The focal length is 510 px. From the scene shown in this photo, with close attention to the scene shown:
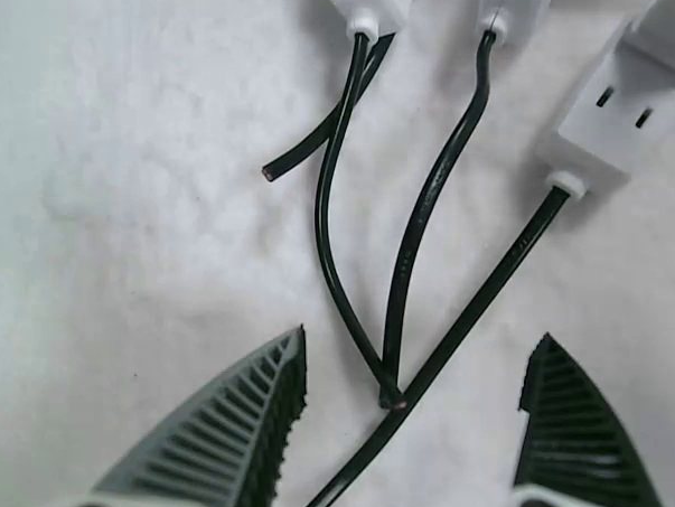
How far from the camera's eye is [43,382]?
0.167 metres

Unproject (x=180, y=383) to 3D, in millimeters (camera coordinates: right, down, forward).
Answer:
(-49, 41, 161)

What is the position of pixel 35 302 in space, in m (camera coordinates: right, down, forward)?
(-0.102, 0.017, 0.171)

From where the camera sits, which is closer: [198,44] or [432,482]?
[432,482]

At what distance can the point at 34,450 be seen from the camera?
16.5 cm

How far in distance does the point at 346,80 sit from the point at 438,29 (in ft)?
0.108

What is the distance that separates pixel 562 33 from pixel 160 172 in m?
0.134

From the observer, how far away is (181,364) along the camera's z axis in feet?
0.529

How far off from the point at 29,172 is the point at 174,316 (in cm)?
7.5

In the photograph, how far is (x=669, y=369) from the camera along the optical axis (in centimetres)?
14.3

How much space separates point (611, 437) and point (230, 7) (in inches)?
6.53

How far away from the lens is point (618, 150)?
13.4cm

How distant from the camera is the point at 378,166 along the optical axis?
16.0 cm

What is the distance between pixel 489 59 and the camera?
5.74 inches

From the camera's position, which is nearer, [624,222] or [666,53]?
[666,53]

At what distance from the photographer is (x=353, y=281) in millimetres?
157
